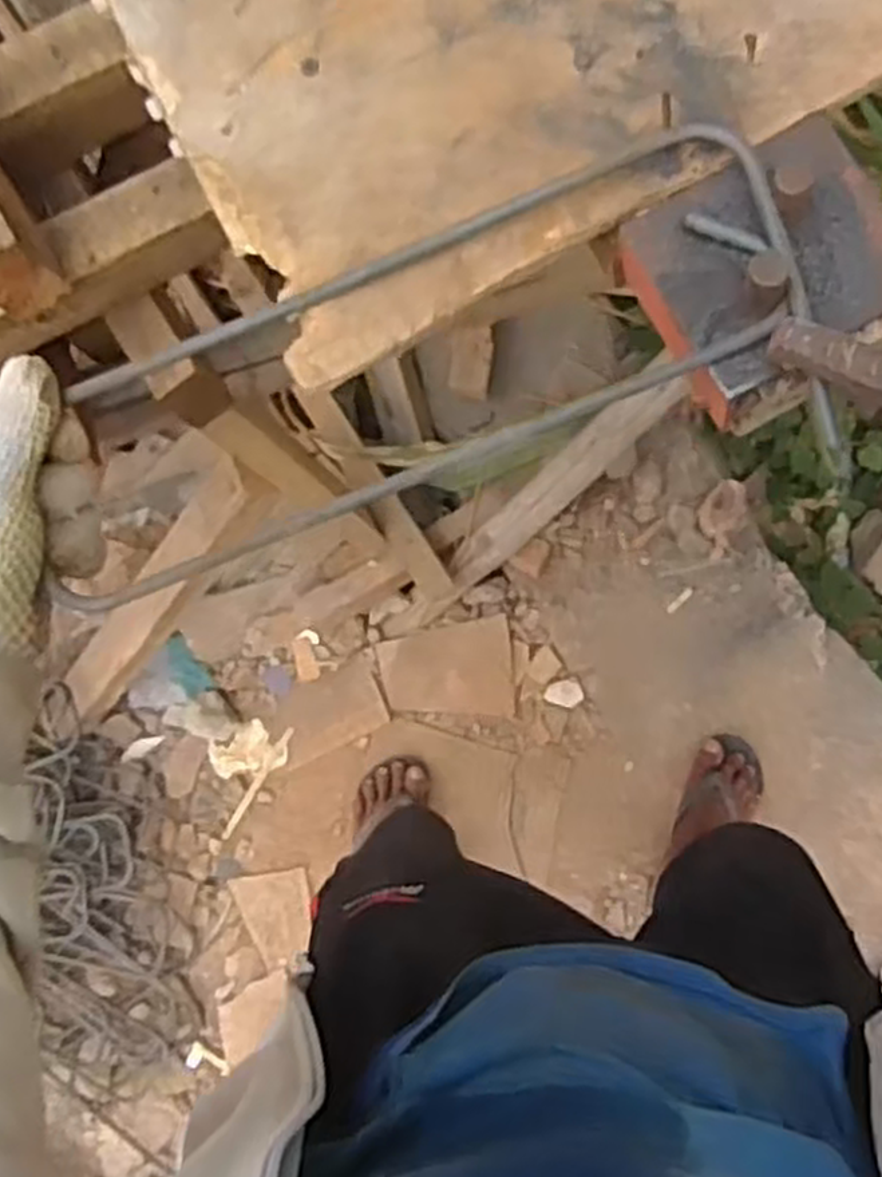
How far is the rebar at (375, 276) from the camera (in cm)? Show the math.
Endpoints: (58, 601), (805, 289)
Real size ≈ 33.9 cm
Size in pixels = sqrt((805 - 58)^2 + (601 - 289)^2) = 810 px
Focal length ≈ 1020 px
Depth = focal length * real size / size in pixels = 1020 * 33.9 / 810 = 42.7 cm
